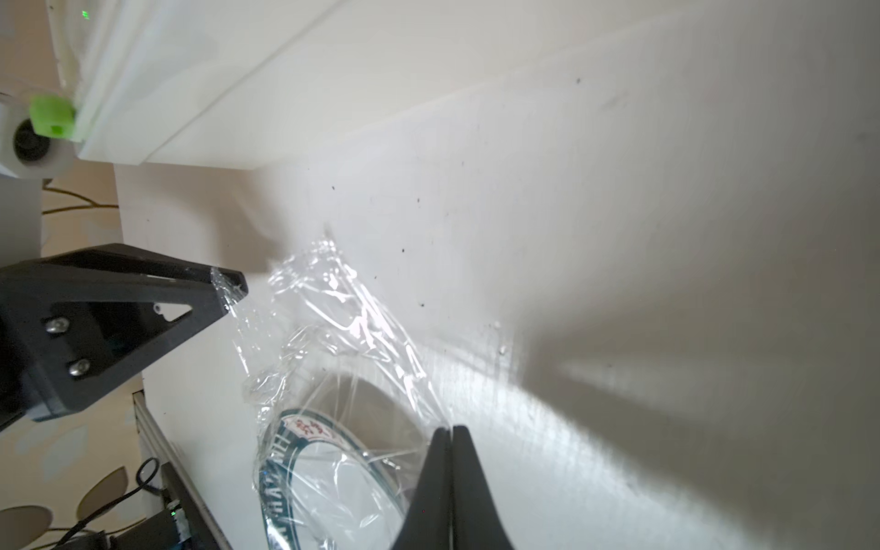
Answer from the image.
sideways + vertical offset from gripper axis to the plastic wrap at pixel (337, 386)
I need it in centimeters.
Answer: left: 5.7, down: 3.5
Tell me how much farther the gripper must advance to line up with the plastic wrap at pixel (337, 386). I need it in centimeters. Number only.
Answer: 5.6
